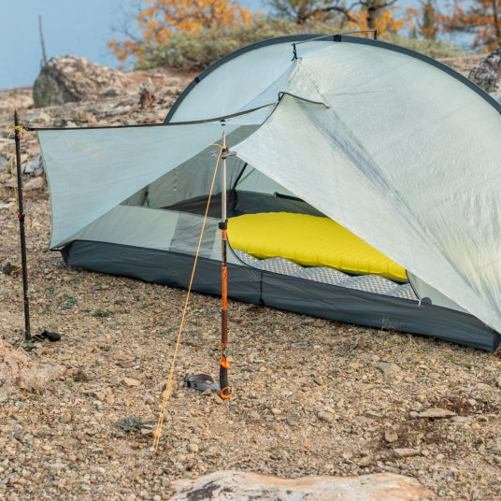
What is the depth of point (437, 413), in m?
4.086
